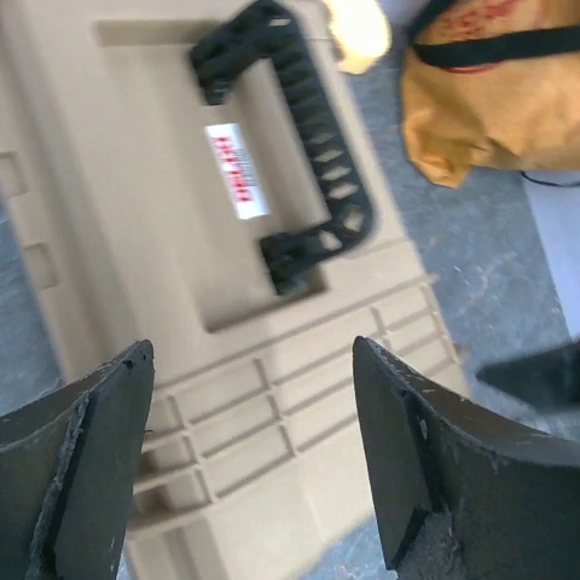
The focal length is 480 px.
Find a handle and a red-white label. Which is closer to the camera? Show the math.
Handle: at (266, 30), depth ≈ 24.4 cm
Red-white label: at (236, 168), depth ≈ 28.0 cm
Comparison: 24.4 < 28.0
Closer to the camera: handle
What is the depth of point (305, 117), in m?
0.243
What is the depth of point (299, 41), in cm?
23.8
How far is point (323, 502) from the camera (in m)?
0.238
